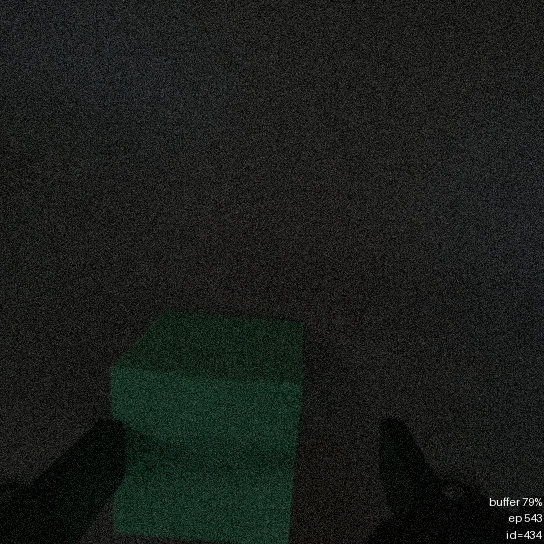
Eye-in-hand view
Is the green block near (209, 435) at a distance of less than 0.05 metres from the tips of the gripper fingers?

yes

